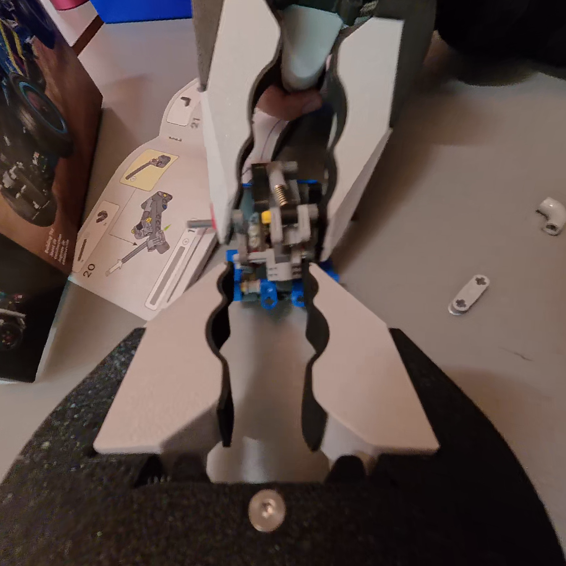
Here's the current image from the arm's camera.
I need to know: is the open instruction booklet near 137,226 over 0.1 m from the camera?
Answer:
yes
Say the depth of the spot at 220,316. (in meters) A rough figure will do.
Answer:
Roughly 0.10 m.
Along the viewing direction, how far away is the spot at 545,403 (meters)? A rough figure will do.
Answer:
I'd estimate 0.14 m.
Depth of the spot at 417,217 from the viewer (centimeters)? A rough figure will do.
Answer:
19 cm, roughly.
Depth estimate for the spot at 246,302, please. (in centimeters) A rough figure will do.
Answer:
It's 18 cm away.
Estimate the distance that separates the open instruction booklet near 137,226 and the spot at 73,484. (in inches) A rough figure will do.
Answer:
Straight line: 7 in.
